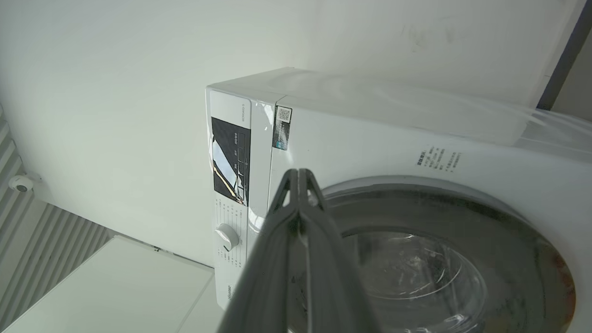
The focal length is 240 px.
### Report the depth value at the spot at [337, 13]. Tell me briefly.
Estimated at 761 millimetres.

### Report the depth value at the spot at [242, 209]. Tell me briefly.
Estimated at 456 millimetres.

### Report the depth value at the spot at [191, 138]. Tell me briefly.
Estimated at 1072 millimetres.

### Report the depth value at the spot at [509, 197]. Tell me briefly.
Estimated at 305 millimetres.

### Report the depth value at the spot at [553, 99]. Tell me briefly.
Estimated at 712 millimetres.

### Report the depth value at the spot at [492, 193]. Tell me briefly.
Estimated at 308 millimetres.

### Between the spot at [191, 138] and the spot at [509, 197], what's the distance? Tell me briefly.
1094 millimetres

### Does the spot at [520, 269] fall at a range of less than 200 millimetres from the camera? True or false?
False

